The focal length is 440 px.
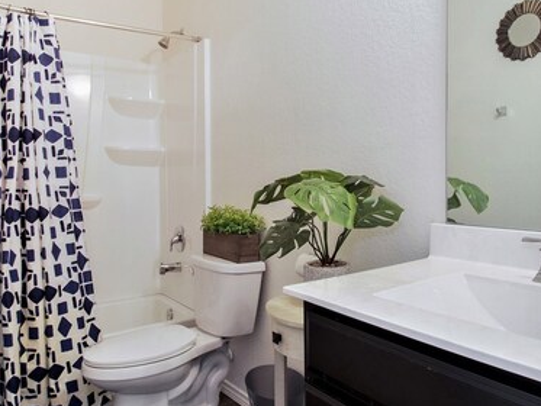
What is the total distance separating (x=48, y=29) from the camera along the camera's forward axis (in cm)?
215

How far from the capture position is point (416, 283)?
3.47 feet

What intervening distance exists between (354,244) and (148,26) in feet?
7.71

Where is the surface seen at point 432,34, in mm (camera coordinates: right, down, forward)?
(507, -527, 1312)

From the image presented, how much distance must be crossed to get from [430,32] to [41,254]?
1896 millimetres

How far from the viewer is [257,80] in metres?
2.11

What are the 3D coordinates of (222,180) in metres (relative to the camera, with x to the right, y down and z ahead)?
(-0.26, -0.13, 2.42)

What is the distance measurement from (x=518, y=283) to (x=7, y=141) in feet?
6.91

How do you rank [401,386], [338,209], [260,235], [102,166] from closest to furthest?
[401,386]
[338,209]
[260,235]
[102,166]

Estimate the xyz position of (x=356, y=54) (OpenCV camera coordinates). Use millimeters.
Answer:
(318, -550, 1575)

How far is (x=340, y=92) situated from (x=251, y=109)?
622mm

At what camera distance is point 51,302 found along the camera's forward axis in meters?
2.12

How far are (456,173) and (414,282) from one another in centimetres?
41

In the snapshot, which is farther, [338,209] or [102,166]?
[102,166]

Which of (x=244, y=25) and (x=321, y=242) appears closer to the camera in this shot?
(x=321, y=242)

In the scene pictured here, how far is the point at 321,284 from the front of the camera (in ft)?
3.64

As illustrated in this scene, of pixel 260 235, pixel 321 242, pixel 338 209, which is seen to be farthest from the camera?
pixel 260 235

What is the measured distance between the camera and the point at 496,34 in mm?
1186

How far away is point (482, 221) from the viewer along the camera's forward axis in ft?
4.07

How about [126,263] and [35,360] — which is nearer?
[35,360]

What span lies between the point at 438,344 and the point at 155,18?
3.05 m

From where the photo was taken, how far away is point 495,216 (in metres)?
1.21

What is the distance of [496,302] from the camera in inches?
41.2
